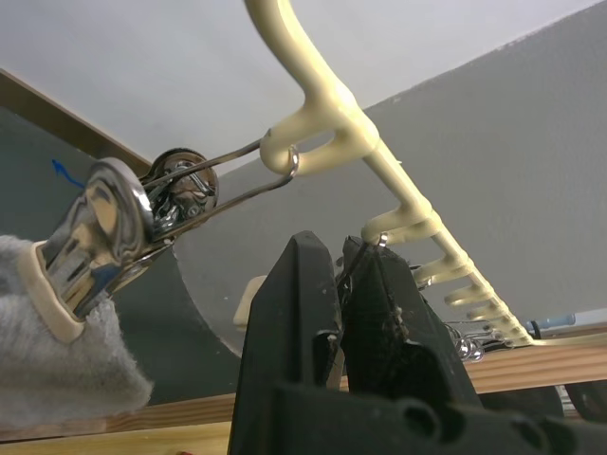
lens-to-spot at column 404, row 192 distance (cm) ... 9.1
measured depth of the spot at column 549, row 63 (cm) ... 61.5
depth of the spot at column 592, row 81 (cm) ... 57.4
the spot at column 261, row 300 z distance from camera (cm) ... 7.2
distance the spot at column 503, row 231 to the spot at column 592, row 81 (cm) ... 26.8
distance camera to the spot at column 377, row 279 (cm) ... 7.7
